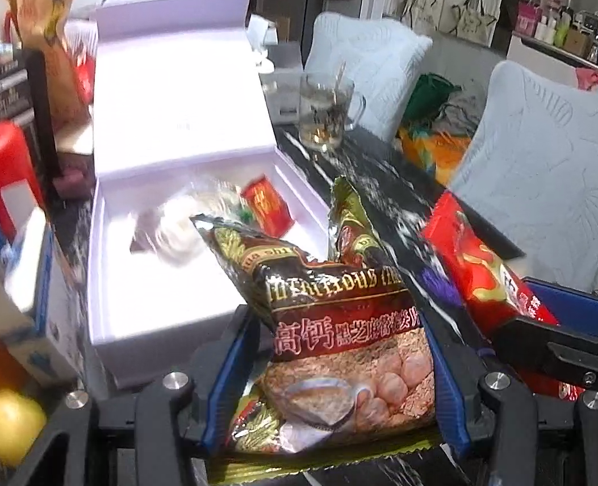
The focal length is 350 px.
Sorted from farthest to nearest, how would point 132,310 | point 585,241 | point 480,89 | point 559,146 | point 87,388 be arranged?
1. point 480,89
2. point 559,146
3. point 585,241
4. point 132,310
5. point 87,388

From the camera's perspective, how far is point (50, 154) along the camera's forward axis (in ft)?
1.148

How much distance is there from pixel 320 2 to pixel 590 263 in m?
2.693

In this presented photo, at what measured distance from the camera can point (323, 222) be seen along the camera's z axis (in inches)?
13.27

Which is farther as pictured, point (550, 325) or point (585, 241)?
point (585, 241)

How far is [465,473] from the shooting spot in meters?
0.190

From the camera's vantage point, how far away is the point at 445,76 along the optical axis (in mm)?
2082

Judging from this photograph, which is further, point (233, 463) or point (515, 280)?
point (515, 280)

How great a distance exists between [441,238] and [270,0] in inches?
152.78

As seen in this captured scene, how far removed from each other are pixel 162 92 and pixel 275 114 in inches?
10.48

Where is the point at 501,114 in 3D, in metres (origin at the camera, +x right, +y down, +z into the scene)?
(0.413, -0.262, 0.593)

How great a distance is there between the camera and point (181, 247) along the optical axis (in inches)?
12.97

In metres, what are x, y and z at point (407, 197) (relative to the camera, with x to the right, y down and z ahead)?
(0.149, -0.063, 0.463)

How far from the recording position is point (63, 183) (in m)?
0.379

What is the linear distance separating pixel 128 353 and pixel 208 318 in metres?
0.065

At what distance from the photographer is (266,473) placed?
76 mm

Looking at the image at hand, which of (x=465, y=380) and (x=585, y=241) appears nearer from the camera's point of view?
(x=465, y=380)

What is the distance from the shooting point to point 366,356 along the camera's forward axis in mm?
82

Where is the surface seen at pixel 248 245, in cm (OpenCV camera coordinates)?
(-1.4, 0.1, 9.4)

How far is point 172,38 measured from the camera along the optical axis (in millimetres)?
402

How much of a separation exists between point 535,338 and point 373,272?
66mm

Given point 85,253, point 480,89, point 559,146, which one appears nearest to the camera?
point 85,253

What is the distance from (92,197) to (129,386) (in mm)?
283
